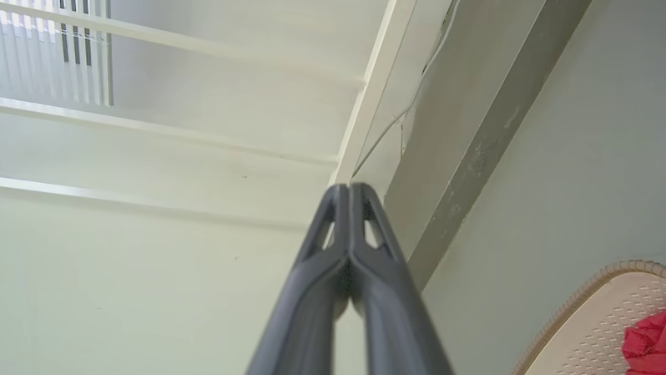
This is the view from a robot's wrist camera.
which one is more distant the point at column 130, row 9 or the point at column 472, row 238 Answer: The point at column 130, row 9, it's more distant.
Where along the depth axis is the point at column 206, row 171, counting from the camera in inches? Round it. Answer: The camera is 40 inches from the point at column 206, row 171.
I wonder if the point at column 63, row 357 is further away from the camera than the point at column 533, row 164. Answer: yes
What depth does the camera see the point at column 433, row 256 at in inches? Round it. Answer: Somewhere near 35 inches.
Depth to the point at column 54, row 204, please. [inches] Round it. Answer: I'd say 36 inches.
